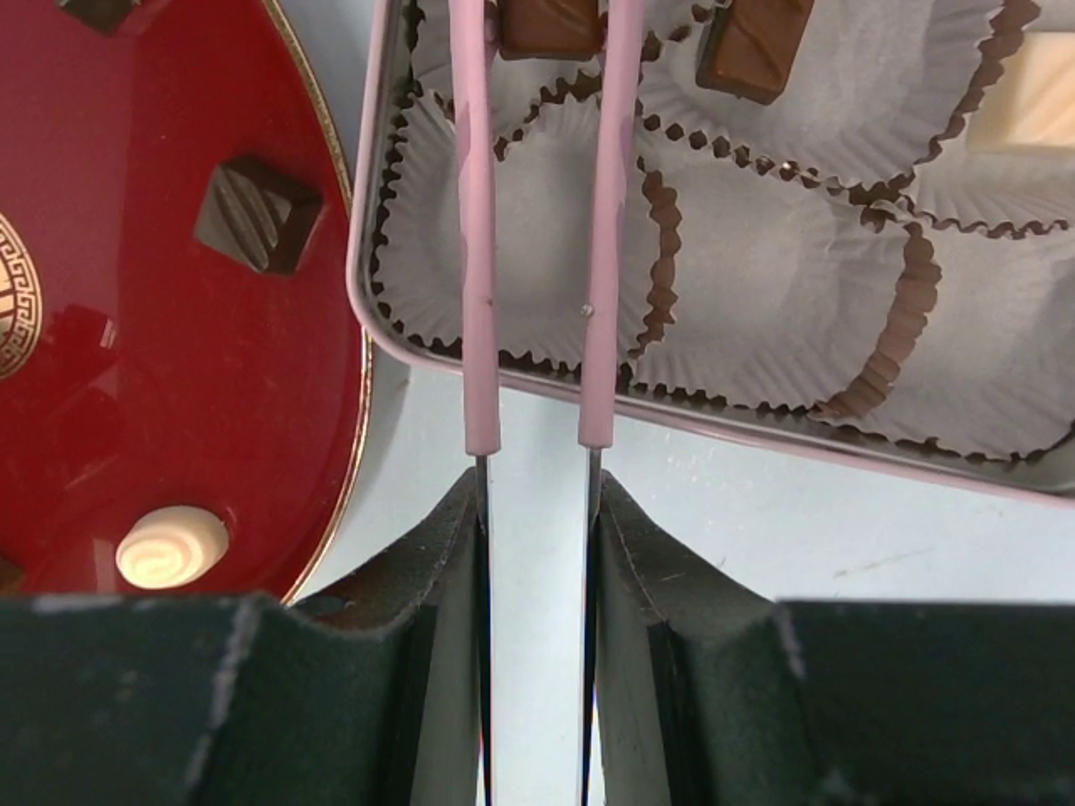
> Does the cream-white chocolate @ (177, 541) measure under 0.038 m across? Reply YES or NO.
YES
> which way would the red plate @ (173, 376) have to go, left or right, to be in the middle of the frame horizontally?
right
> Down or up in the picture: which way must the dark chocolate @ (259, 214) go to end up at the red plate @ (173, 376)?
down
